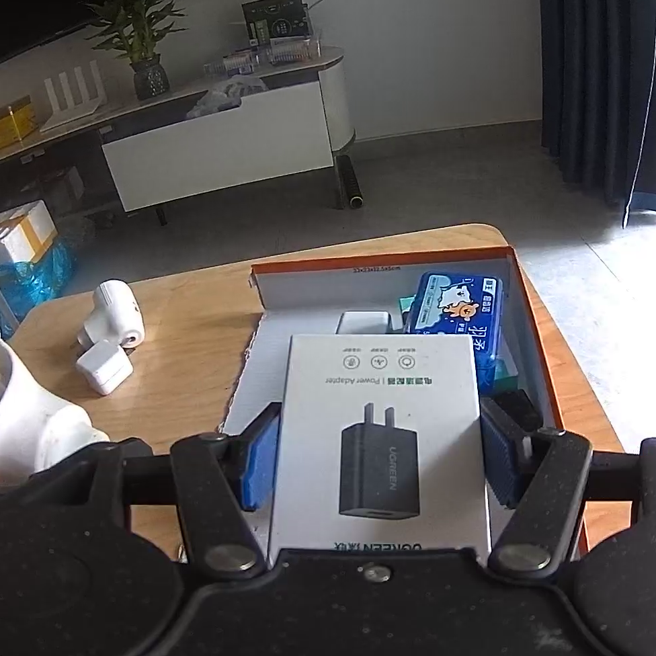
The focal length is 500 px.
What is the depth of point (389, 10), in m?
1.324
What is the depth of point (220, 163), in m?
1.139
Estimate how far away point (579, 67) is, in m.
1.125
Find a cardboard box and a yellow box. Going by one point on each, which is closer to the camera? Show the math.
Cardboard box: at (379, 454), depth ≈ 11.1 cm
Yellow box: at (5, 126), depth ≈ 117.9 cm
Compare the depths: 11.1 < 117.9
Answer: cardboard box
